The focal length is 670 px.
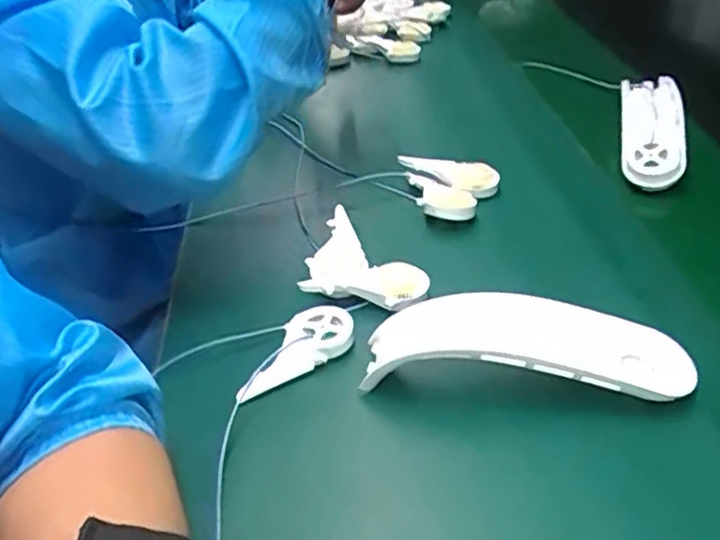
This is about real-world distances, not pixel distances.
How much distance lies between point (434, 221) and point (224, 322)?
0.218 meters

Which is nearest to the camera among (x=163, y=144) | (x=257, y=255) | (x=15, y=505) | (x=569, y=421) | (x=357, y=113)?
(x=15, y=505)

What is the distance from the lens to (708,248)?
1.944 feet

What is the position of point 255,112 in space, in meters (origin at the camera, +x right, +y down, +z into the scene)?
(-0.072, -0.108, 0.459)

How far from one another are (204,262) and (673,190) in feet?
1.398

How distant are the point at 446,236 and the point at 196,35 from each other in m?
0.255

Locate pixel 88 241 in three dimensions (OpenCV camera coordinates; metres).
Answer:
(-0.261, -0.027, 0.642)

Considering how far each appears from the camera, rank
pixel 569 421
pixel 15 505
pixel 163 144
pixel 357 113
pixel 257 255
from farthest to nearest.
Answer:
pixel 357 113, pixel 257 255, pixel 163 144, pixel 569 421, pixel 15 505

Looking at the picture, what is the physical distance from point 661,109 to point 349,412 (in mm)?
512

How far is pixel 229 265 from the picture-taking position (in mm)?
614

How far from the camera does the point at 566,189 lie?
0.615 metres

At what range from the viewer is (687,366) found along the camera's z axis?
1.322 ft

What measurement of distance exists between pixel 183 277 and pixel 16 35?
25.0cm

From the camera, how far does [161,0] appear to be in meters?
0.685

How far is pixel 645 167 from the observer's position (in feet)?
1.919

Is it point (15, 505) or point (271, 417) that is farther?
point (271, 417)

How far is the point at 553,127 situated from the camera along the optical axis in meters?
0.717

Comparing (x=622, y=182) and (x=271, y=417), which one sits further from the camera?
(x=622, y=182)

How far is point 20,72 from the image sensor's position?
0.465 m

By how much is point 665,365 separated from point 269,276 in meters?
0.335

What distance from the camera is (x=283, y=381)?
0.443m

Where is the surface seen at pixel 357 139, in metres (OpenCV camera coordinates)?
(-0.003, -0.140, 0.717)

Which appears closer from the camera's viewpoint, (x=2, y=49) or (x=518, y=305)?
(x=518, y=305)
